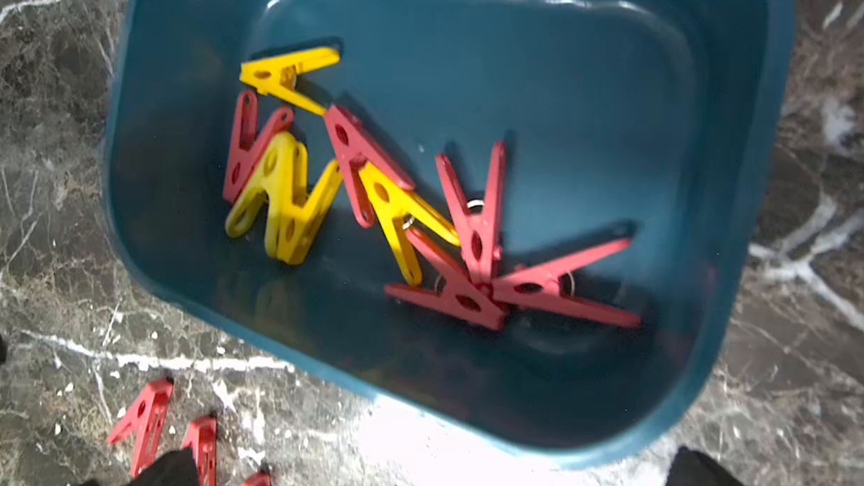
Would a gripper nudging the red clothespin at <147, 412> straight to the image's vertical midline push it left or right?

right

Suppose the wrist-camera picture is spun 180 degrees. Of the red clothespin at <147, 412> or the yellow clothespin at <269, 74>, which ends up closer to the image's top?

the red clothespin

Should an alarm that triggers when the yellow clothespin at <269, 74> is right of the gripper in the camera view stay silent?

yes

